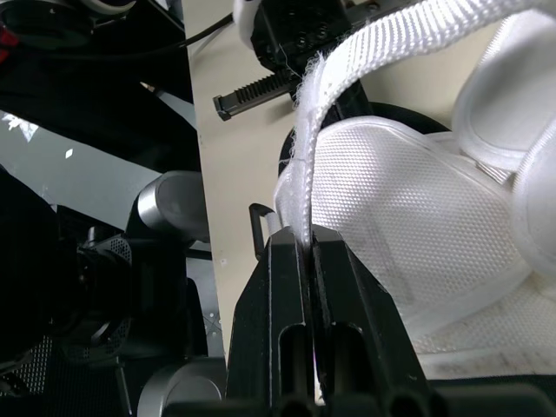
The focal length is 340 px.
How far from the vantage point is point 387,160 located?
13.6 centimetres

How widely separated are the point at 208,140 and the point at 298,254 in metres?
0.202

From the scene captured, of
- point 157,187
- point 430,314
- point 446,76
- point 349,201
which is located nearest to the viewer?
point 430,314

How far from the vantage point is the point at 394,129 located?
139 millimetres

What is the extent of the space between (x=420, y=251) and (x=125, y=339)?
0.328m

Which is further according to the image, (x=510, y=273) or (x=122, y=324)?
(x=122, y=324)

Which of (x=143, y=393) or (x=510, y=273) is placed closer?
(x=510, y=273)

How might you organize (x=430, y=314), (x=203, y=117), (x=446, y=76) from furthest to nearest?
(x=203, y=117) > (x=446, y=76) > (x=430, y=314)

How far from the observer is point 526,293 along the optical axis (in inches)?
4.50

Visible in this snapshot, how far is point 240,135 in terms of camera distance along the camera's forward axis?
0.250 m

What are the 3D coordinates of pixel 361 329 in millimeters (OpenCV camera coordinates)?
(15, 21, 61)

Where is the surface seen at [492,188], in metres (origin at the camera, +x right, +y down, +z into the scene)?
(0.075, -0.008, 0.119)

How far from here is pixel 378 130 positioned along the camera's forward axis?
141mm

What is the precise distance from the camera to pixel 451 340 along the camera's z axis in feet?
0.338

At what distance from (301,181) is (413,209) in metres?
0.062

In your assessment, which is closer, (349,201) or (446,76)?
(349,201)

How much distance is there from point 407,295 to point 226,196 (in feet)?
0.488

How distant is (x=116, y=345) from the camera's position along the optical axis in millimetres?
345

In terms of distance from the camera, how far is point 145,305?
0.368m

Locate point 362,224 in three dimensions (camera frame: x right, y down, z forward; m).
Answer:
(0.030, 0.005, 0.122)

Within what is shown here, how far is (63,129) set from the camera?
0.676 metres

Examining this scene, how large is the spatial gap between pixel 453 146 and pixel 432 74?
0.275ft

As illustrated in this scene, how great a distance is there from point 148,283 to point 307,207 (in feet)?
1.141
